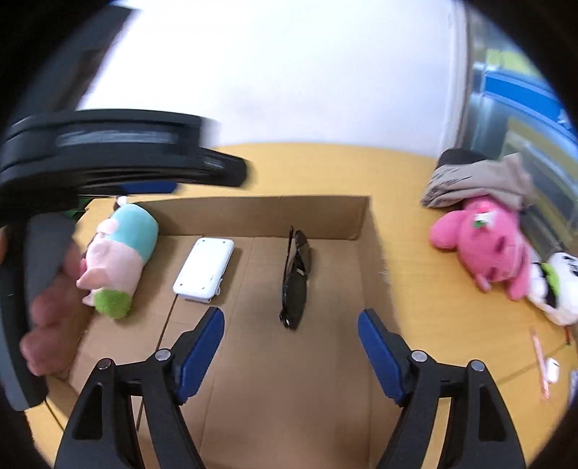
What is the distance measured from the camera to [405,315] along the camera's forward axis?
252 mm

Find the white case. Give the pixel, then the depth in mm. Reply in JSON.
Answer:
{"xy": [204, 268], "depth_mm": 284}

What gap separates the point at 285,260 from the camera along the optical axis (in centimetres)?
31.8

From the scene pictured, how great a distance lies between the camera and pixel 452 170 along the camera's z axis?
37.0 centimetres

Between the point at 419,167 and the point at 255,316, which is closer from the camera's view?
the point at 255,316

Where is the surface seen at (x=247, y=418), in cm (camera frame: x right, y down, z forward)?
(-4.3, 16.9, 17.1)

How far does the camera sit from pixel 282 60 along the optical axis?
55.0 cm

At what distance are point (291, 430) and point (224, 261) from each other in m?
0.227

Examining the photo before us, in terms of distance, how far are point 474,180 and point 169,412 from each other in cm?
52.8

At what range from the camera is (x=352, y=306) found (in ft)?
0.859

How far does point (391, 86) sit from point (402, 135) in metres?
0.201

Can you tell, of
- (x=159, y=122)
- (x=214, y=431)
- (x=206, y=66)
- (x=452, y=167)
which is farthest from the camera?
(x=206, y=66)

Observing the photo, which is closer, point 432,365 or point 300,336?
point 432,365

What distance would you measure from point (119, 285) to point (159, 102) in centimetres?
83.7

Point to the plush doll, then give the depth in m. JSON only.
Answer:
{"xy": [119, 259], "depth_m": 0.240}

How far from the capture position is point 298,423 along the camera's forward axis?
168 mm

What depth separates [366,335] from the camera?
10.4 cm

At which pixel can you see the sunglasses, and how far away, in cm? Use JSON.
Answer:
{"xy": [296, 277], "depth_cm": 26.7}

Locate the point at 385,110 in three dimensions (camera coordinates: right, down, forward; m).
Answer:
(0.347, -0.504, 0.635)

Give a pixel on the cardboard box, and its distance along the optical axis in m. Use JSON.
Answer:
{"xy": [260, 212], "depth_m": 0.330}

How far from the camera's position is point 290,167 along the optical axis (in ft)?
1.852
